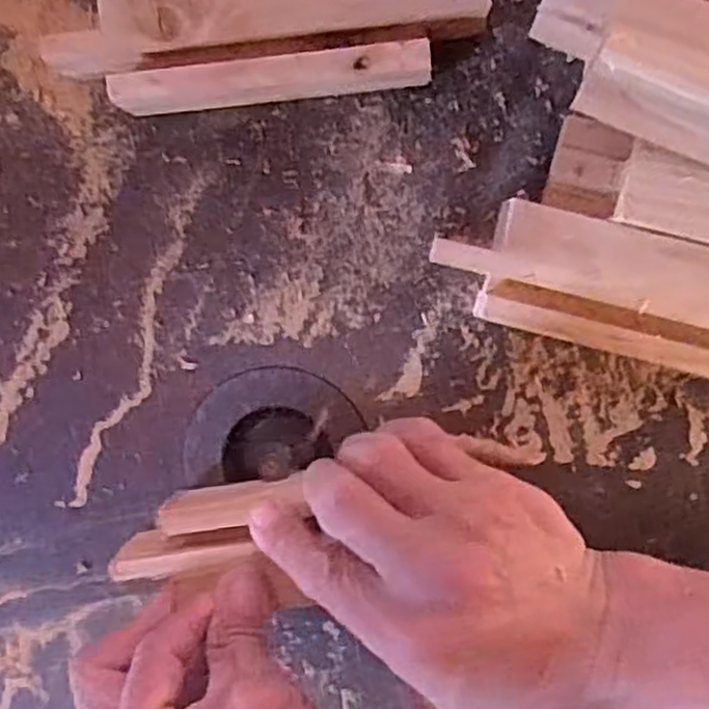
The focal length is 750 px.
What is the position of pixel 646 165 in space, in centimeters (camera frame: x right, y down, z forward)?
(11.0, -7.1, 28.3)

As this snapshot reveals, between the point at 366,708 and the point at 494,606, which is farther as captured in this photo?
the point at 366,708

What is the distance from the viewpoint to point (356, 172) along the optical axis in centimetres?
33.8

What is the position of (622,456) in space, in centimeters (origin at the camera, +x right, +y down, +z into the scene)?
(12.4, 4.7, 34.9)

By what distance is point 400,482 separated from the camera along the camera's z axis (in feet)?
0.914

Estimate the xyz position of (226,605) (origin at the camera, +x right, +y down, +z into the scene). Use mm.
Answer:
(-53, 105, 313)

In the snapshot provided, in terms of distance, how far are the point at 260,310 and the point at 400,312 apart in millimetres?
65

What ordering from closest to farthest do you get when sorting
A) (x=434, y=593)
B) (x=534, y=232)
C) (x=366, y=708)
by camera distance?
(x=434, y=593) < (x=534, y=232) < (x=366, y=708)

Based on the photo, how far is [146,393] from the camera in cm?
35.8

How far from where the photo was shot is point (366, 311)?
1.138 feet

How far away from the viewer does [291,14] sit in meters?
0.291

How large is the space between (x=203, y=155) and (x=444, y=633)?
227mm

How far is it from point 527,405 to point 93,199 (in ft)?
0.730

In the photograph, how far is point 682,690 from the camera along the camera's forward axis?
26.8 centimetres

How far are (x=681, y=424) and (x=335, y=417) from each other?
159 mm

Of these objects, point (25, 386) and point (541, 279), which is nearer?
point (541, 279)

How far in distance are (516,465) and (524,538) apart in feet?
0.209

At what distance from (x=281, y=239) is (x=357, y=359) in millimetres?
65

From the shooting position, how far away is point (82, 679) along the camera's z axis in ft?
1.015

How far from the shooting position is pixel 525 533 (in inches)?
11.49

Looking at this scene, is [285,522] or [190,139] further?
[190,139]

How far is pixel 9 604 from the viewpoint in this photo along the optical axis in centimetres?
37.7

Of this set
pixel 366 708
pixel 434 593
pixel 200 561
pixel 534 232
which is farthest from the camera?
pixel 366 708
